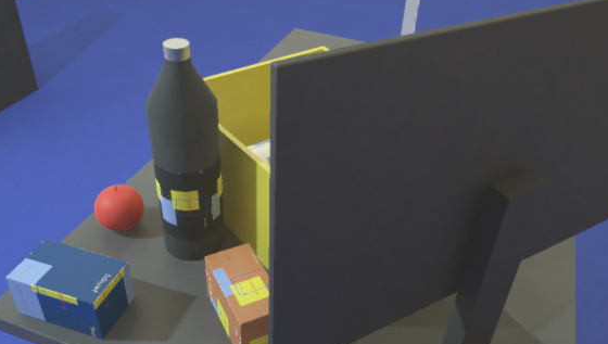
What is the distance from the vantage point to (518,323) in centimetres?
73.1

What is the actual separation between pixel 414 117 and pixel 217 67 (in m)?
2.60

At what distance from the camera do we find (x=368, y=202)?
0.44 m

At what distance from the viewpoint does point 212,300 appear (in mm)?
746

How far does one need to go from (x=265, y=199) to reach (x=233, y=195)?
94 mm

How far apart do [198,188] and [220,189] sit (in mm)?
49

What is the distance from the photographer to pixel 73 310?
0.68 meters

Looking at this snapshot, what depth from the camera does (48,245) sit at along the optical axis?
2.408 feet

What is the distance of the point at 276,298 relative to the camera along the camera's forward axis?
44.9cm

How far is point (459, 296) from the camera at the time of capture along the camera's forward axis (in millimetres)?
603

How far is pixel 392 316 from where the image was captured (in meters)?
0.56

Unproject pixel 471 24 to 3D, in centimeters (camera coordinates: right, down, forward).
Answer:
(11.9, -10.4, 39.9)

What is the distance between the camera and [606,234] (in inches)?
78.05

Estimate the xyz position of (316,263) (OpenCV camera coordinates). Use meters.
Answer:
(0.010, 0.073, 0.451)

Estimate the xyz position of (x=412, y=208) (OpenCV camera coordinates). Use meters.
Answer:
(0.092, 0.031, 0.479)
